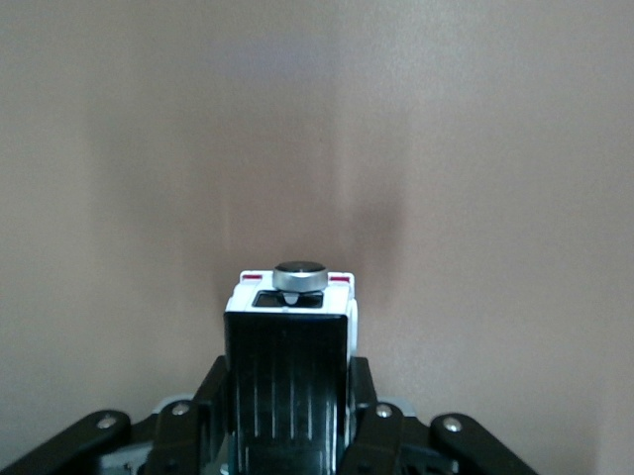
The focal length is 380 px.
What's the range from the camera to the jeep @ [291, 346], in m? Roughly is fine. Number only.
0.12

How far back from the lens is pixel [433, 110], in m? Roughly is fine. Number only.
0.17

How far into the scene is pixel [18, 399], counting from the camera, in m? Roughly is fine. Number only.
0.19

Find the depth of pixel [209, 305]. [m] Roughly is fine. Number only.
0.18

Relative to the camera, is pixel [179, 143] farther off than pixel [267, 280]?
yes

